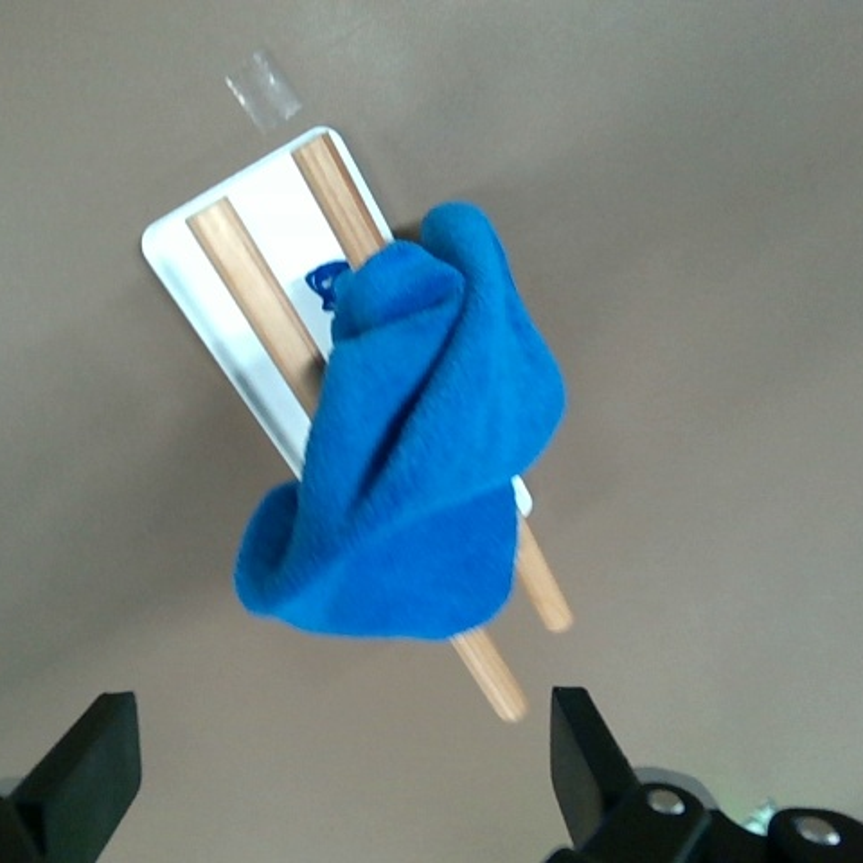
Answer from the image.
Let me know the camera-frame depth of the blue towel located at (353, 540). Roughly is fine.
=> About 7 in.
